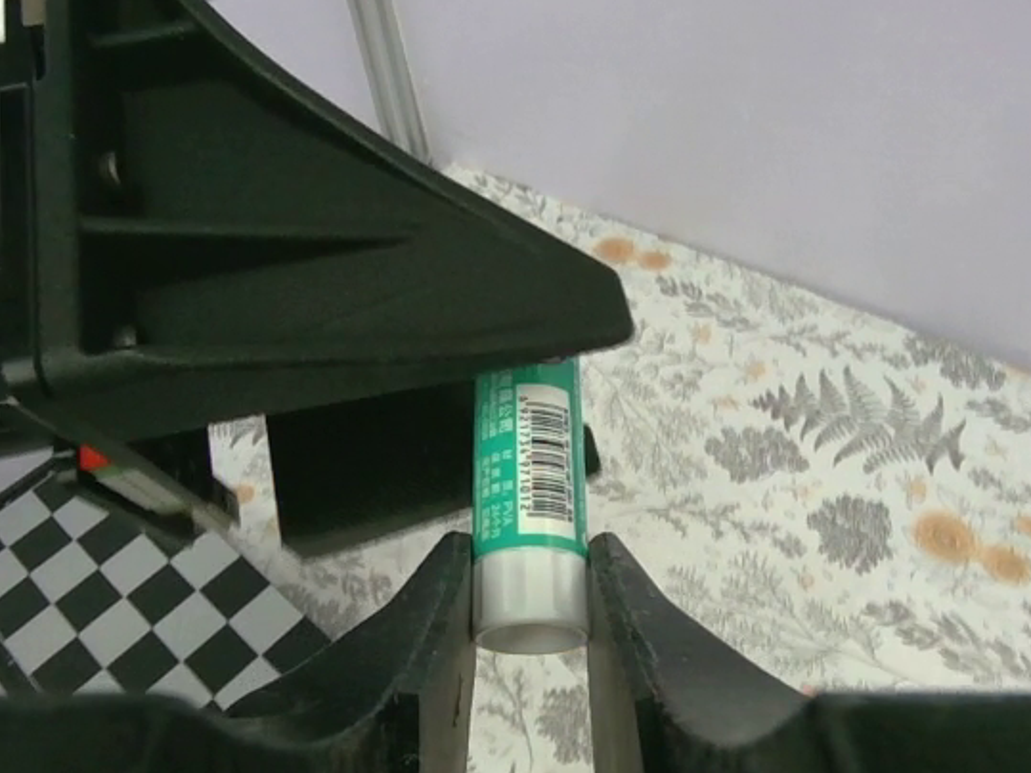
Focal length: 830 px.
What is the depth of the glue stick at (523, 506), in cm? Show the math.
Real size: about 1.8 cm
Edges: (475, 507), (584, 505)
Apparent size = sqrt((584 - 475)^2 + (507 - 505)^2) = 109 px
Depth = focal length * real size / apparent size = 830 * 1.8 / 109 = 13.7 cm
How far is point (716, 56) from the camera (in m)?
0.623
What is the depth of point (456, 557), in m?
0.128
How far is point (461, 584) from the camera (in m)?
0.120
